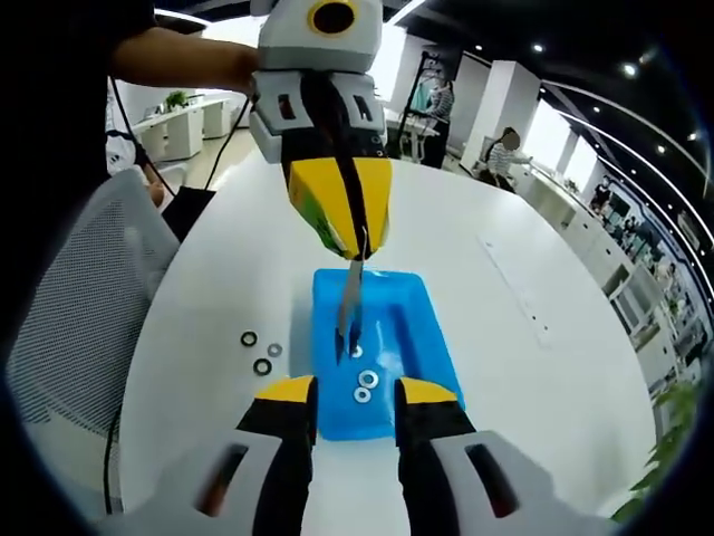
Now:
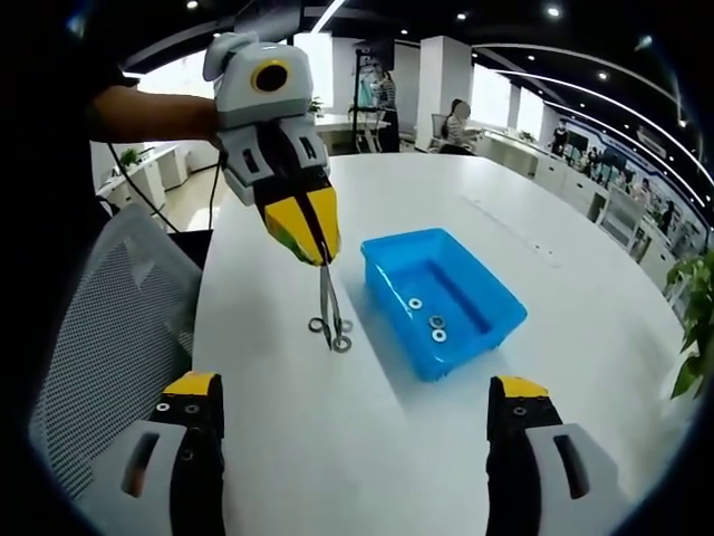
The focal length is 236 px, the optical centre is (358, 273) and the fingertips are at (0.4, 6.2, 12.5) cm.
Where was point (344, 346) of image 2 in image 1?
[263, 370]
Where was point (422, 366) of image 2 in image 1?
[323, 423]
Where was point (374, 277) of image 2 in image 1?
[318, 311]
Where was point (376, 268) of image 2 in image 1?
[322, 302]
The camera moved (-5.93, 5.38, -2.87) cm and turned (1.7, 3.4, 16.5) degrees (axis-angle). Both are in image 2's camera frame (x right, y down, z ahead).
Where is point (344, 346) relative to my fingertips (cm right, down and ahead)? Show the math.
In image 1: (263, 370)
Lens distortion: too large to triangulate
Estimated depth ≈ 22.9 cm
Right of the camera ≈ -1.4 cm
Down from the camera ≈ 7.4 cm
From the fingertips = (right, down, depth) - fingertips = (-1.4, 7.4, 22.9) - (0.4, 6.2, 12.5) = (-1.8, 1.2, 10.4) cm
Between the fingers? no
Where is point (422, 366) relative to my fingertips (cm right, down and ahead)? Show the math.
In image 1: (323, 423)
Lens distortion: too large to triangulate
Estimated depth ≈ 19.3 cm
Right of the camera ≈ 5.7 cm
Down from the camera ≈ 8.3 cm
From the fingertips = (right, down, depth) - fingertips = (5.7, 8.3, 19.3) - (0.4, 6.2, 12.5) = (5.3, 2.1, 6.8) cm
Between the fingers? no
